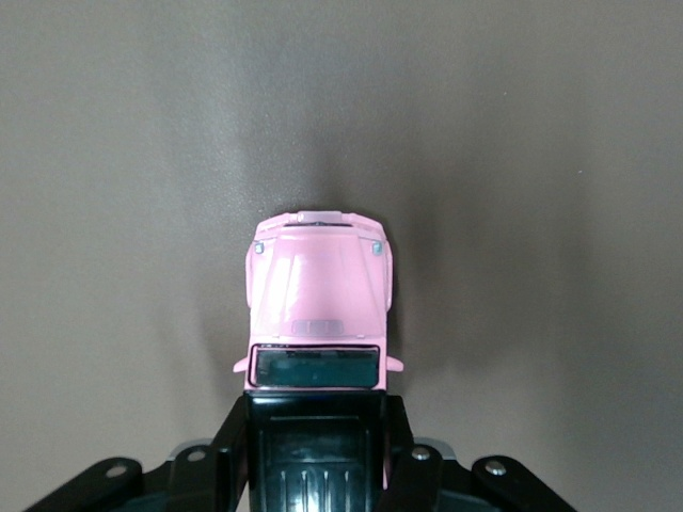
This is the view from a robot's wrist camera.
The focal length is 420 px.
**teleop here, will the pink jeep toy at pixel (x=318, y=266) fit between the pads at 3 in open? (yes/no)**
yes

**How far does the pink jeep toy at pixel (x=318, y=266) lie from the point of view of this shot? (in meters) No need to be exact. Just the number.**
0.13

